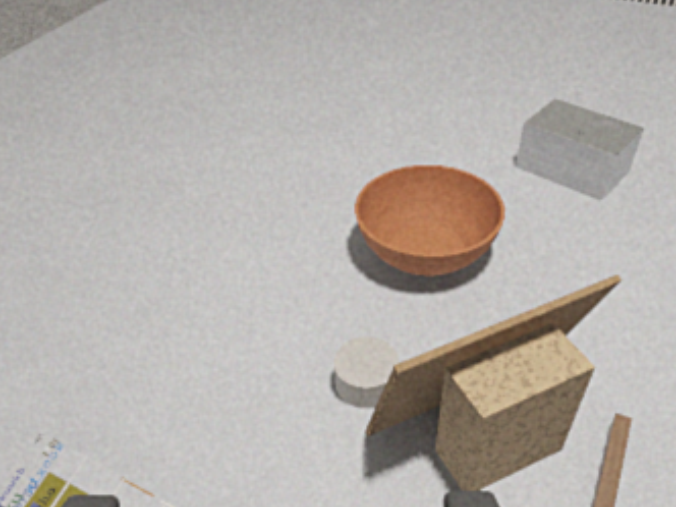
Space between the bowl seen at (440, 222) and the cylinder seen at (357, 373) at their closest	6 centimeters
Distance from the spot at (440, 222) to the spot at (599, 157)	14 centimeters
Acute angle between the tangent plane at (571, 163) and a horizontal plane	90 deg
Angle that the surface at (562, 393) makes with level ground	89 deg
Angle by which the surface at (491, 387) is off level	0 deg
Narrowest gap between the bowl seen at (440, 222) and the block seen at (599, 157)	9 centimeters
